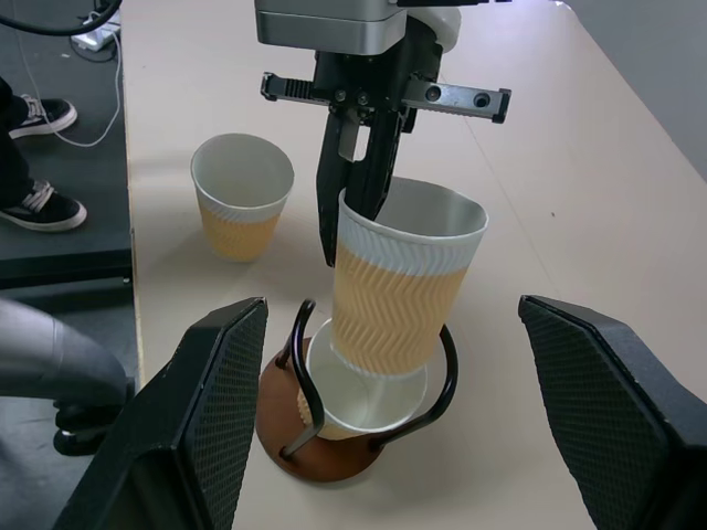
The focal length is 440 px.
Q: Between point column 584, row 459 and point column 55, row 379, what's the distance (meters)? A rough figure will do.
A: The actual distance between point column 584, row 459 and point column 55, row 379 is close to 0.56 meters.
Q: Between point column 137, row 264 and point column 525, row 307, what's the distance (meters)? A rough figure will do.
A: The actual distance between point column 137, row 264 and point column 525, row 307 is close to 0.31 meters.
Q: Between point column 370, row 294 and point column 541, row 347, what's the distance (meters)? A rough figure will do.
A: The actual distance between point column 370, row 294 and point column 541, row 347 is close to 0.11 meters.
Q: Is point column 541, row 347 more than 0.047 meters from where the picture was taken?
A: yes
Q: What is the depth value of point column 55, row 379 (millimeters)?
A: Seen from the camera, point column 55, row 379 lies at a depth of 482 millimeters.
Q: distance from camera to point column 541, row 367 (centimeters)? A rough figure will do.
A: The camera sees point column 541, row 367 at a depth of 10 centimeters.
